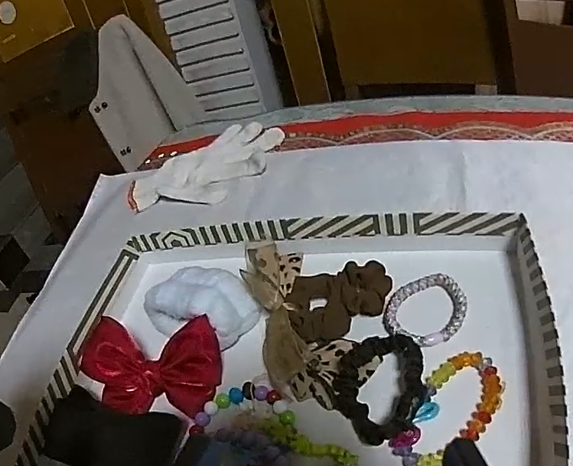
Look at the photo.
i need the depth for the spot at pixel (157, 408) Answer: 0.295 m.
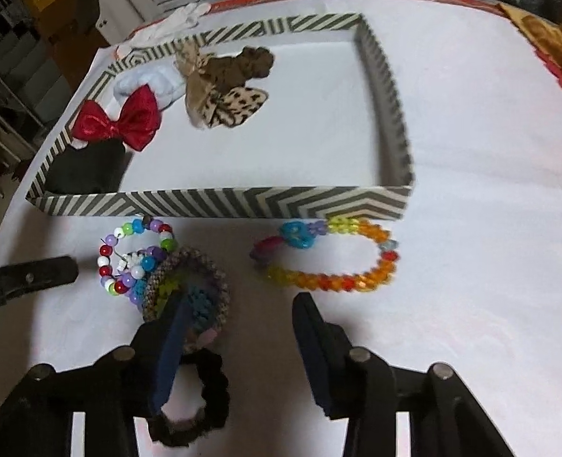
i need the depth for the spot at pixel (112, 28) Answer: 0.695 m.
